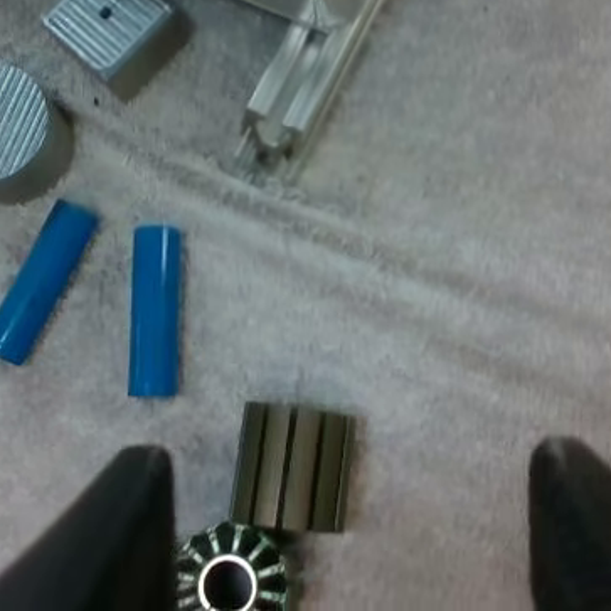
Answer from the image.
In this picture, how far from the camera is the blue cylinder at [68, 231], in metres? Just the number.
0.393
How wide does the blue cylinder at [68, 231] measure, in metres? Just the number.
0.018
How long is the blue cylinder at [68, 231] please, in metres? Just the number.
0.064
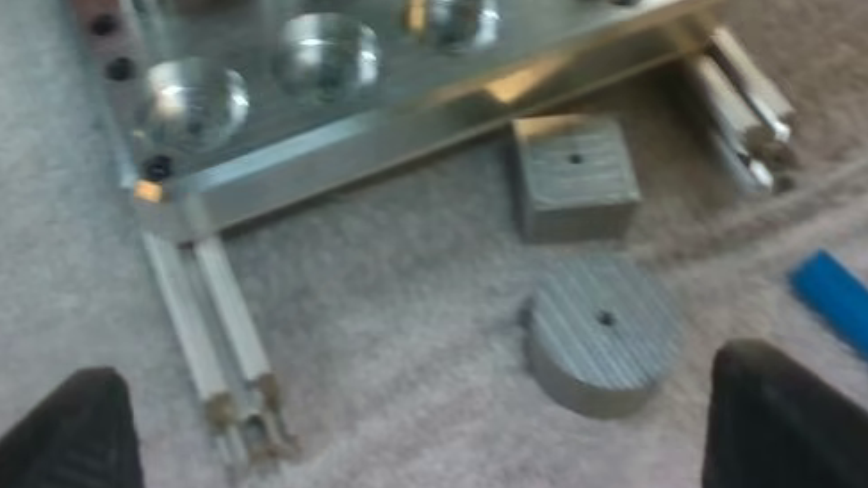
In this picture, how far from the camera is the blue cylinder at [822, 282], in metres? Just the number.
0.392
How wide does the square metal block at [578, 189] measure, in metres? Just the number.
0.042
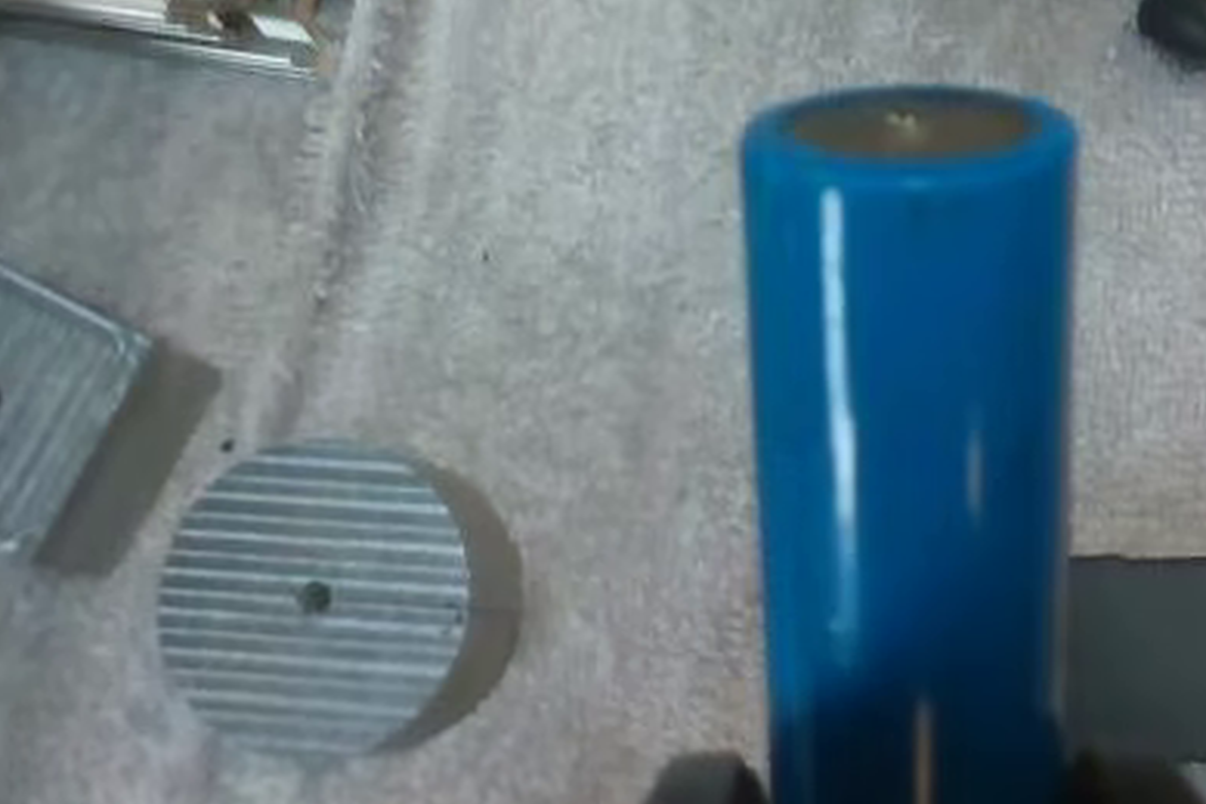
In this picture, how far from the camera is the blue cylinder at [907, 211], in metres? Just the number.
0.077
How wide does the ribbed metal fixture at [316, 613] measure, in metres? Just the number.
0.049
